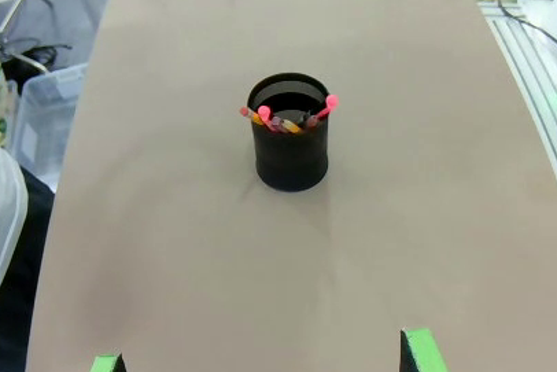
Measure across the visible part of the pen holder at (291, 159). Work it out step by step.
Physical size ≈ 12.3 cm
Opposite edges: (286, 74), (292, 191)
Size in pixels = sqrt((292 - 286)^2 + (191 - 74)^2) = 117 px
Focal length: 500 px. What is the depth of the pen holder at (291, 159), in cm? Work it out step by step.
Distance = focal length * physical size / size in pixels = 500 * 12.3 / 117 = 52.6 cm
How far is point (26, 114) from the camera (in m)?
1.816
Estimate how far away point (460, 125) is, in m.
0.567
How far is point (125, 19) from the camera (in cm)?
72.7
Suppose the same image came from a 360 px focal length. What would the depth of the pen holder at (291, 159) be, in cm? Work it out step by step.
Distance = focal length * physical size / size in pixels = 360 * 12.3 / 117 = 37.8 cm
